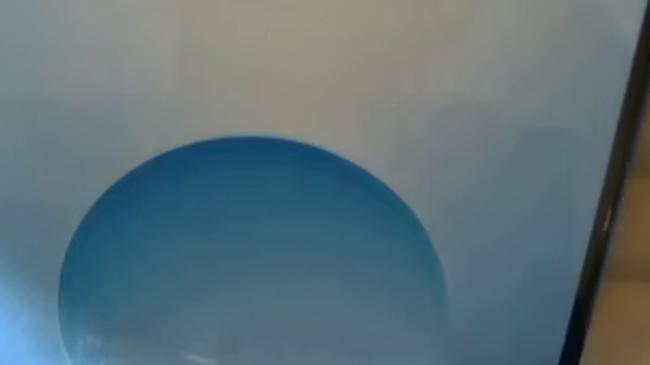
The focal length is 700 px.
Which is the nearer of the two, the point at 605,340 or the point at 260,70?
the point at 260,70

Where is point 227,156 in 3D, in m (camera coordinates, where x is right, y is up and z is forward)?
(-0.010, 0.003, 0.070)

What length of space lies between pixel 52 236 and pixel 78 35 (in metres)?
0.022

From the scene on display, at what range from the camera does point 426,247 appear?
7.6 centimetres

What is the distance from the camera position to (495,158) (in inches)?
2.86

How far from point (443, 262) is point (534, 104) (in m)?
0.019

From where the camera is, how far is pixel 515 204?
7.5cm

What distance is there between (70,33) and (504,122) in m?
0.043

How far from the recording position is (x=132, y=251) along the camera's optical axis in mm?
73

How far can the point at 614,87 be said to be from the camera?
0.071 meters

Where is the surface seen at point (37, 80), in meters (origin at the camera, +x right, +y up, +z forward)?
(-0.028, 0.010, 0.066)

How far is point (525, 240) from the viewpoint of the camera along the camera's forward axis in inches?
3.01

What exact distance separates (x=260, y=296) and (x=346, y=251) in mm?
11

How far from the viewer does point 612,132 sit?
7.3cm

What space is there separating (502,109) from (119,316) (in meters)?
0.046

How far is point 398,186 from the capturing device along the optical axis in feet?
0.239

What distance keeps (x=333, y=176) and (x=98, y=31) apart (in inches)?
1.06

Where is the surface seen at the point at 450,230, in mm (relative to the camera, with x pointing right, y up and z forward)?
(13, -5, 75)

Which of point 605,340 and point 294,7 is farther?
point 605,340

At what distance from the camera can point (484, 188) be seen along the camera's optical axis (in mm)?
74
